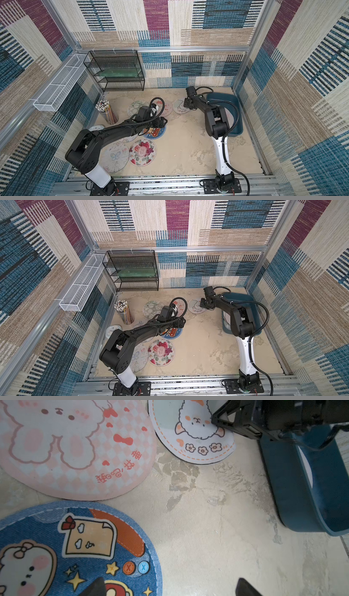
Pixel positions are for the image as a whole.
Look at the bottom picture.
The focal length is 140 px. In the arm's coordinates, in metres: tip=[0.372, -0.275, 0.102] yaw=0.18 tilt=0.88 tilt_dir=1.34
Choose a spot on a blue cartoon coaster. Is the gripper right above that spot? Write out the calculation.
Blue cartoon coaster: pixel (43, 557)
Going straight down, the gripper lands at: (144, 572)
Offset right in the picture ≈ -0.095 m
Offset up in the picture ≈ 0.016 m
Picture right, in the arm's axes = (cos(yaw), sin(yaw)) = (cos(0.18), sin(0.18)) = (0.984, 0.179)
Picture up, in the arm's axes = (-sin(yaw), cos(yaw)) = (-0.179, 0.984)
Move = offset right · picture right + offset up · picture up = -0.095 · (0.984, 0.179) + 0.016 · (-0.179, 0.984) = (-0.096, -0.001) m
Target = tip + move = (0.372, -0.275) + (-0.096, -0.001) = (0.276, -0.276) m
Distance to move = √((-0.096)² + (-0.001)²) = 0.096 m
Lined up (within 0.02 m)? 0.096 ≥ 0.02, so no
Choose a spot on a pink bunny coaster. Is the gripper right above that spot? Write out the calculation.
Pink bunny coaster: pixel (65, 436)
Going straight down, the gripper lands at: (144, 572)
Offset right in the picture ≈ -0.099 m
Offset up in the picture ≈ 0.136 m
Picture right, in the arm's axes = (cos(yaw), sin(yaw)) = (cos(0.18), sin(0.18)) = (0.984, 0.179)
Picture up, in the arm's axes = (-sin(yaw), cos(yaw)) = (-0.179, 0.984)
Move = offset right · picture right + offset up · picture up = -0.099 · (0.984, 0.179) + 0.136 · (-0.179, 0.984) = (-0.122, 0.116) m
Target = tip + move = (0.372, -0.275) + (-0.122, 0.116) = (0.250, -0.159) m
Distance to move = √((-0.122)² + 0.116²) = 0.168 m
Lined up (within 0.02 m)? 0.168 ≥ 0.02, so no
